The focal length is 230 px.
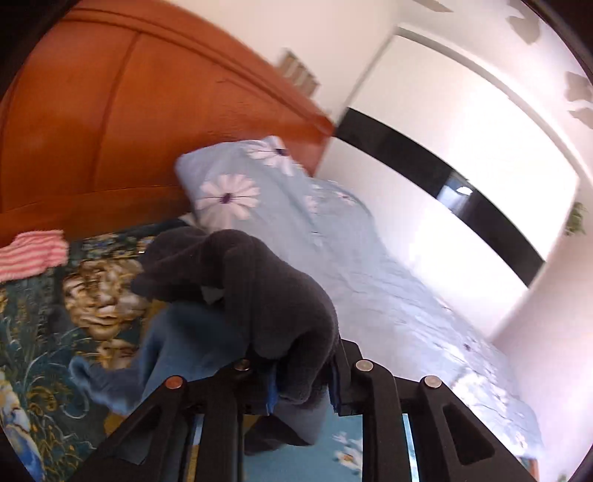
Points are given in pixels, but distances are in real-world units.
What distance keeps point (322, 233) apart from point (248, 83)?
0.524 m

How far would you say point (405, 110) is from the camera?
1.259m

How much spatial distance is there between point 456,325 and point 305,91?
4.965 feet

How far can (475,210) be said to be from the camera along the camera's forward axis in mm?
1250

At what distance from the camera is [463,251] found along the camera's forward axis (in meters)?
1.353

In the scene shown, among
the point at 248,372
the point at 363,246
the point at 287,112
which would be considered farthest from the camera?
the point at 363,246

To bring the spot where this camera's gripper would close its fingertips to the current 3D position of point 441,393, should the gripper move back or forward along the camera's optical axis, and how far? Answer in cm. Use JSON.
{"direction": "back", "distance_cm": 7.4}

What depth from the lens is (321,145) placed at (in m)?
1.268

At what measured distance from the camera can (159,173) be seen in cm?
45.7

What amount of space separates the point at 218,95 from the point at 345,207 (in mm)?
717

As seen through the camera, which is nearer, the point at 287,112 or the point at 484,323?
the point at 287,112

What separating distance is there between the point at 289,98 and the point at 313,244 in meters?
0.609

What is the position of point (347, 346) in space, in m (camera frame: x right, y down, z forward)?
(0.020, 0.036, 0.090)

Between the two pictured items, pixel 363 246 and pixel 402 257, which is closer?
pixel 363 246

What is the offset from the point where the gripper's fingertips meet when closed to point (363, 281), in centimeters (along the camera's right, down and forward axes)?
(22.3, 3.7, 64.4)

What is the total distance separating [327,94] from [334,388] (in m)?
1.526

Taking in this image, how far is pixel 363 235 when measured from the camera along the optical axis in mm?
1040

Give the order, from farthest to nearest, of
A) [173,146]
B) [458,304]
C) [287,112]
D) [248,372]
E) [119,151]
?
[458,304]
[287,112]
[173,146]
[119,151]
[248,372]

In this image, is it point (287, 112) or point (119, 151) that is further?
point (287, 112)

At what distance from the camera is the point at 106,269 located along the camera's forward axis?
1.103 feet

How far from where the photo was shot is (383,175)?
4.758ft

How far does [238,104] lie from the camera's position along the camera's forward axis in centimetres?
54.0

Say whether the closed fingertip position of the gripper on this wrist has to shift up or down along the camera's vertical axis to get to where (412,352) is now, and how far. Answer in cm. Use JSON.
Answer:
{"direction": "down", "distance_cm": 22.0}

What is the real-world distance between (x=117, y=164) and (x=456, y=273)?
1.904 m

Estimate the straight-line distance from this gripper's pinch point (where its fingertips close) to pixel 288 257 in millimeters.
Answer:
392

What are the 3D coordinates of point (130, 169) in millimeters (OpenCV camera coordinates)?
(-379, -204, 377)

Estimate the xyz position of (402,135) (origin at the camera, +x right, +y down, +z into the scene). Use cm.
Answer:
(72.6, -88.1, 132.4)
